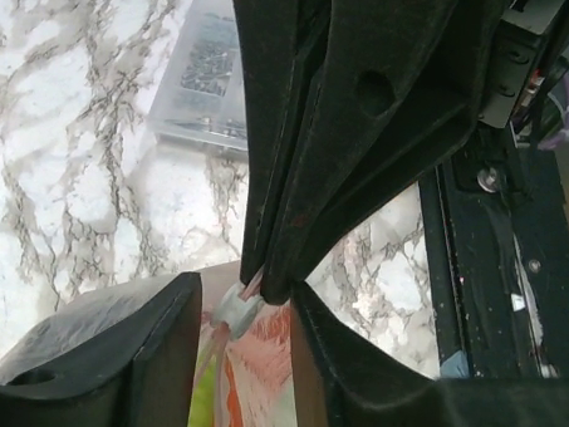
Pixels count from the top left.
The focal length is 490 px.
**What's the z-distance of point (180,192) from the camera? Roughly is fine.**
Estimated at 19 inches.

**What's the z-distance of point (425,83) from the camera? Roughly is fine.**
Estimated at 5 inches.

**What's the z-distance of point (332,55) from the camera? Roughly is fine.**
Estimated at 4 inches.

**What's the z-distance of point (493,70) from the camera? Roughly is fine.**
Estimated at 5 inches.

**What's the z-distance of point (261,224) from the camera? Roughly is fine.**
Estimated at 5 inches.

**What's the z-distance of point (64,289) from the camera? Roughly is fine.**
Estimated at 17 inches.

